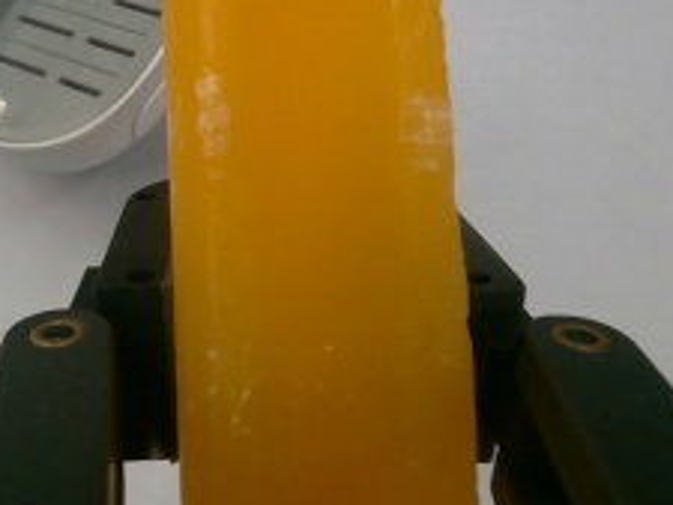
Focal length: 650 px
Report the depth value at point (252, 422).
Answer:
73 mm
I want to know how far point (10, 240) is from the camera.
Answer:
216 mm
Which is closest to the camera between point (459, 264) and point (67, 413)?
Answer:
point (67, 413)
